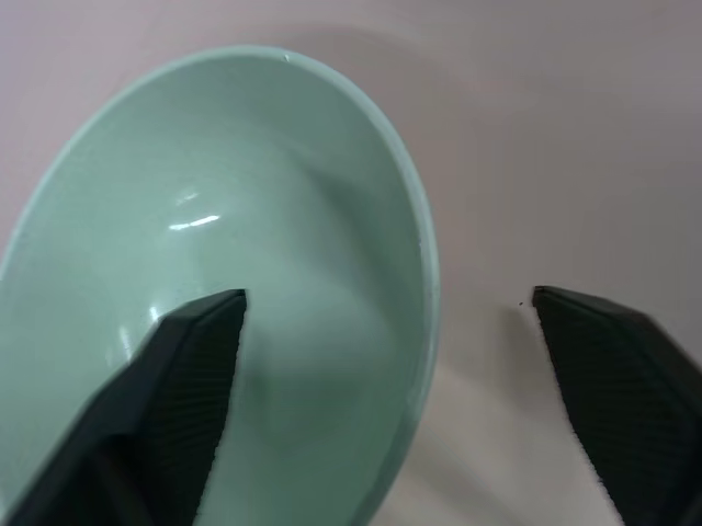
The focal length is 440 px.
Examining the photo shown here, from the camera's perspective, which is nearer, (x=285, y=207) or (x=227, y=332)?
(x=227, y=332)

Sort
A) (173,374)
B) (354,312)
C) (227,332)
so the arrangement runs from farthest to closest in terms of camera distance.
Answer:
(354,312) > (227,332) > (173,374)

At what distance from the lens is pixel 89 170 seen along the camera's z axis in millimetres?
146

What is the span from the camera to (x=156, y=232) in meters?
0.162

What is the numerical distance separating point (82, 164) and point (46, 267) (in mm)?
38

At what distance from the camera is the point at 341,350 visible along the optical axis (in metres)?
0.125

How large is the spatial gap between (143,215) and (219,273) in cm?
3.6

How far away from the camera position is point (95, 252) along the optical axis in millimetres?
156

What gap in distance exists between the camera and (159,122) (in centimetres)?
14.2

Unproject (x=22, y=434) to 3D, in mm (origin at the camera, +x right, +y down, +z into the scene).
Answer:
(-108, 56, 140)

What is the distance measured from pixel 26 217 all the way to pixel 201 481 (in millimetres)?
117

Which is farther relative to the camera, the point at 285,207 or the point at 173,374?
the point at 285,207

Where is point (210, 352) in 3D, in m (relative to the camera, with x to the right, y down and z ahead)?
(-0.025, 0.016, 0.077)

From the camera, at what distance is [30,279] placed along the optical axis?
0.146 m

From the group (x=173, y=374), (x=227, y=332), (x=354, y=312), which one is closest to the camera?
(x=173, y=374)

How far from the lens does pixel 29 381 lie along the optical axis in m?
0.146

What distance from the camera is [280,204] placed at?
0.484ft

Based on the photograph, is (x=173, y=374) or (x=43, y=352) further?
(x=43, y=352)

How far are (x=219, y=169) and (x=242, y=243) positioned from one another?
0.090 ft

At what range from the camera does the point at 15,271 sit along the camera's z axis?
0.142m

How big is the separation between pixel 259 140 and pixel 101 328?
9.3 centimetres

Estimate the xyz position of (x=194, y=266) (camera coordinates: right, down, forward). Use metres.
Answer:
(-0.059, 0.001, 0.162)

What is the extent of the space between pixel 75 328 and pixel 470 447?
142mm
